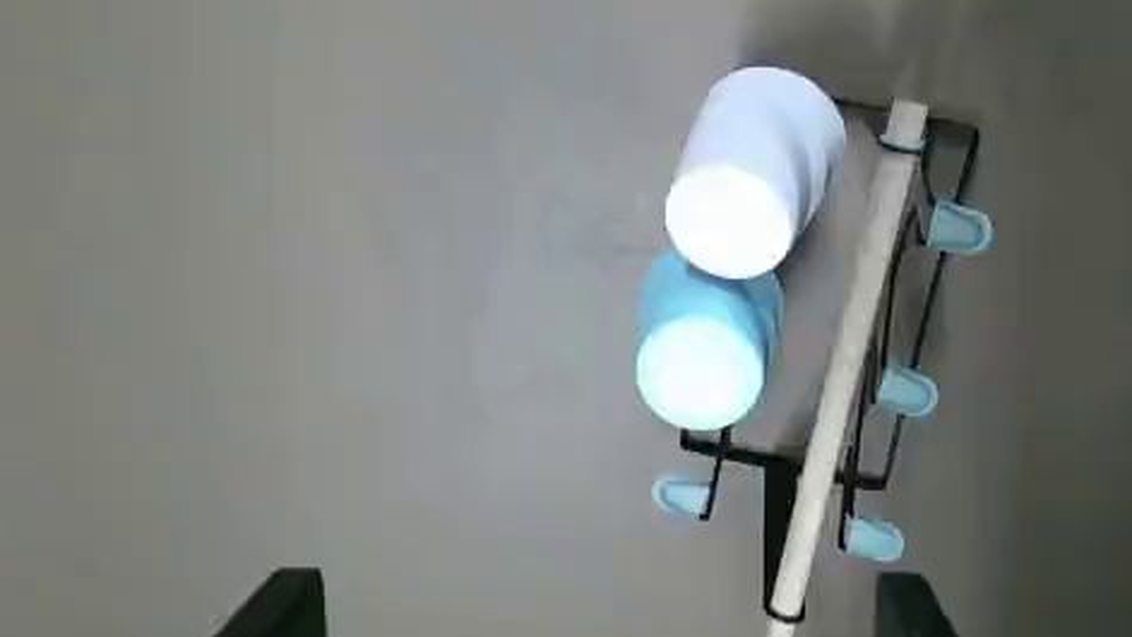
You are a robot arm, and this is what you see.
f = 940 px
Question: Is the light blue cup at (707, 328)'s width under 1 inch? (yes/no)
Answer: No

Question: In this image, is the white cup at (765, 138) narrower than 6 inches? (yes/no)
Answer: Yes

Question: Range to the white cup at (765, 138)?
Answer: ~16.1 inches

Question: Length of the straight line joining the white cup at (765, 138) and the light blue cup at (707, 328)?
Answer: ~3.4 inches

